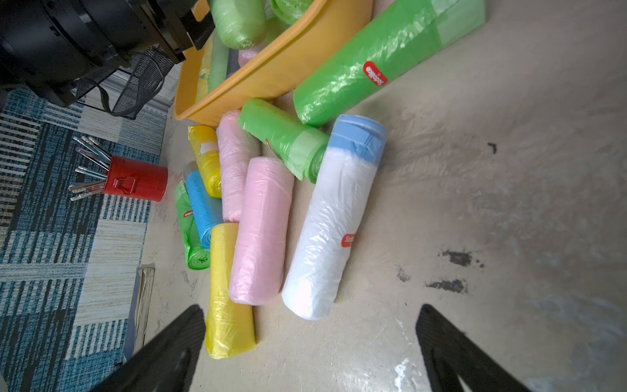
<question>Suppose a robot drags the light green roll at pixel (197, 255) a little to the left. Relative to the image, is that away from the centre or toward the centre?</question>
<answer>Away from the centre.</answer>
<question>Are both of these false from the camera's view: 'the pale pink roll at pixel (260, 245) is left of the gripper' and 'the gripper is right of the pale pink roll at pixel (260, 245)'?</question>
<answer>No.</answer>
